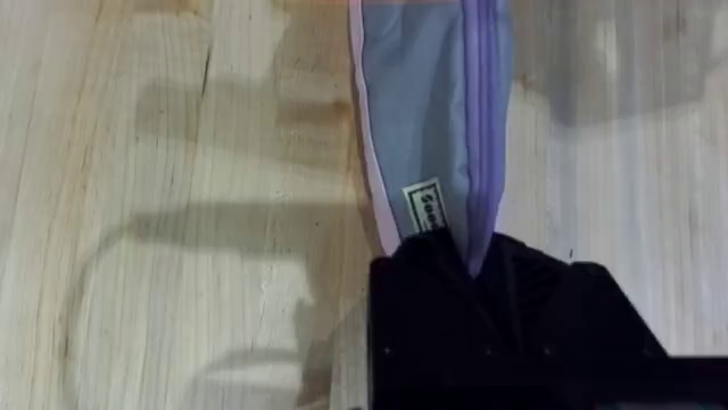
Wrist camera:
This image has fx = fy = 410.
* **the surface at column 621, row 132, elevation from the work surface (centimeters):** 0.0
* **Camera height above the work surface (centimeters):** 25.5
